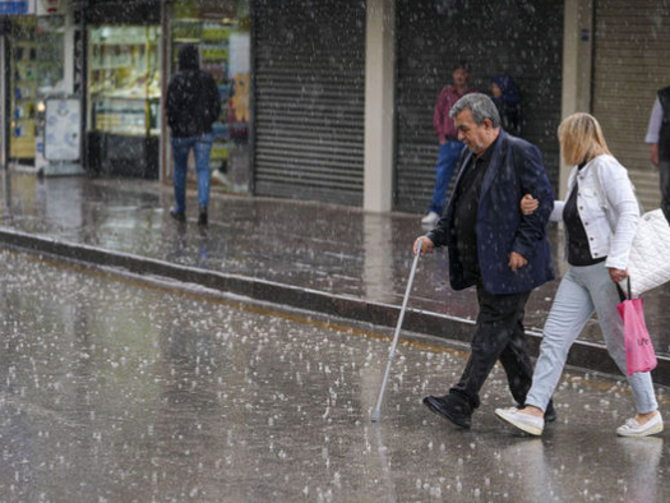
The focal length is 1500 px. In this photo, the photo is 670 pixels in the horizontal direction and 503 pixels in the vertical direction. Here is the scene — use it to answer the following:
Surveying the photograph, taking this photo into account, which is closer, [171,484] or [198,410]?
[171,484]

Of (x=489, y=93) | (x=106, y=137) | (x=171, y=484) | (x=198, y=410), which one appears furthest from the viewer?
(x=106, y=137)

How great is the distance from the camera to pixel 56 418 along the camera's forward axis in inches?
295

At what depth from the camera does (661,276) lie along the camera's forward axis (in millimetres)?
7049

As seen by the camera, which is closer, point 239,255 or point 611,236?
point 611,236

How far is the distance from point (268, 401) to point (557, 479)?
2.09 meters

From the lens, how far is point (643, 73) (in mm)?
15207

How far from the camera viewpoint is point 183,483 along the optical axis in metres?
6.23

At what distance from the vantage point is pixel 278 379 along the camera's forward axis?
862 centimetres

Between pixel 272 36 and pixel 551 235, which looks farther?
pixel 272 36

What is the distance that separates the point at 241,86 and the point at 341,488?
14529 mm

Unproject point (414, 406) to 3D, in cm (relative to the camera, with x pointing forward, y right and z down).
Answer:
(789, 42, 82)

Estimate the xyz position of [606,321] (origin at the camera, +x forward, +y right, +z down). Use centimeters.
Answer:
(723, 132, 34)

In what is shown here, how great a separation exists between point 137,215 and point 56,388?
9254mm

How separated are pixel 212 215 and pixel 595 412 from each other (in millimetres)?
10235

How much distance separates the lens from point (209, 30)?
20.5 m

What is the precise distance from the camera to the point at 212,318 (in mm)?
11009

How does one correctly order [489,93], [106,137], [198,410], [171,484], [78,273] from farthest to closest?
1. [106,137]
2. [489,93]
3. [78,273]
4. [198,410]
5. [171,484]

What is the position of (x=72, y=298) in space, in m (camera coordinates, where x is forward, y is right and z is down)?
(11.96, -2.10, 0.37)

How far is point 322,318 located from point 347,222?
19.1 feet

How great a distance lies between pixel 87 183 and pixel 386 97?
5.69 m

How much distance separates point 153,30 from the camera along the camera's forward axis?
2170cm

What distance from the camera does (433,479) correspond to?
635cm
